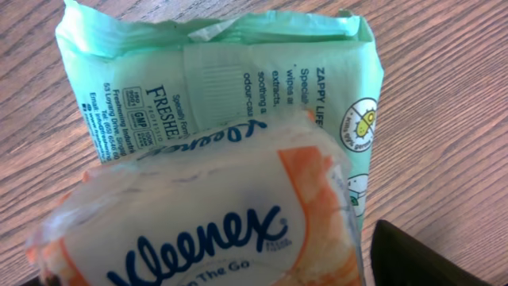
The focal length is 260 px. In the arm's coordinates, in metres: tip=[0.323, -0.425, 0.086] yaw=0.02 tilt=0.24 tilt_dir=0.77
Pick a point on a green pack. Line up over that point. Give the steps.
Green pack: at (168, 78)
Spot straight below the gripper: (230, 155)
Offset right in the picture ≈ -0.035 m
Offset up in the picture ≈ 0.053 m
Picture right, in the arm's axes = (cos(yaw), sin(yaw)) = (cos(0.02), sin(0.02)) = (1.000, 0.020)
Picture up, in the arm's axes = (-sin(yaw), cos(yaw)) = (-0.020, 1.000)
Move = offset right × picture right + offset up × picture up = -0.035 × (1.000, 0.020) + 0.053 × (-0.020, 1.000) = (-0.036, 0.052) m
Goal = tip + move = (0.323, -0.425) + (-0.036, 0.052) = (0.287, -0.373) m
Length of the move = √((-0.036)² + 0.052²) = 0.063 m
Lined up to begin with (within 0.02 m)? 0.063 ≥ 0.02, so no
